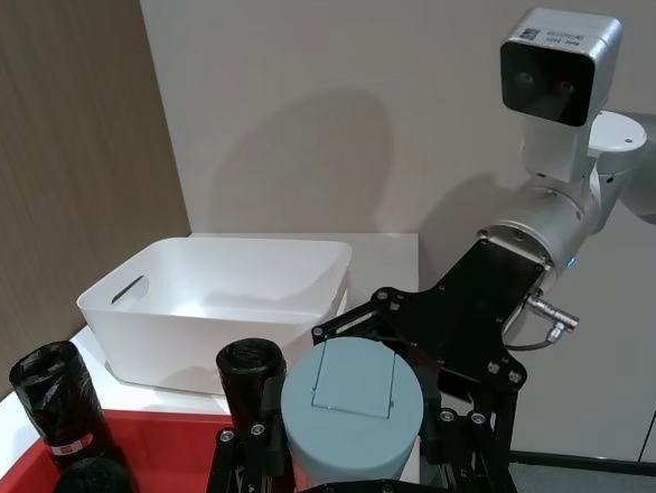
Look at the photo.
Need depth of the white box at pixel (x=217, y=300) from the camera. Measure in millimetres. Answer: Close to 670 mm.
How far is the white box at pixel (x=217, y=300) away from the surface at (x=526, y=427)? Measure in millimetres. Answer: Close to 851 mm.
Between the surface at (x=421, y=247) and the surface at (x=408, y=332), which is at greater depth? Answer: The surface at (x=421, y=247) lies farther out.
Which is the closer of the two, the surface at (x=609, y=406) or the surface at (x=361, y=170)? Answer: The surface at (x=361, y=170) sits closer.
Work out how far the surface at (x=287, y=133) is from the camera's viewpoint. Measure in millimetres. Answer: About 842 mm.
